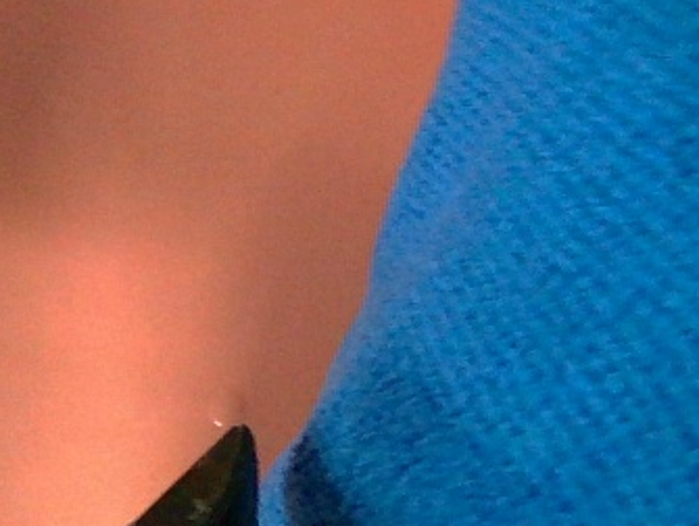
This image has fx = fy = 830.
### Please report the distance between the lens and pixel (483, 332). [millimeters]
78 mm, roughly.

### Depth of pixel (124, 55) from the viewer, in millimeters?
Roughly 215 mm.

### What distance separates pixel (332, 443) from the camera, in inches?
3.6 in, roughly.

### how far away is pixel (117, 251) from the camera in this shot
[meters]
0.211 m, roughly.

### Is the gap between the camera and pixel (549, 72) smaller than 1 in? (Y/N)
N

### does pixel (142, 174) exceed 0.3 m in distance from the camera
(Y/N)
N

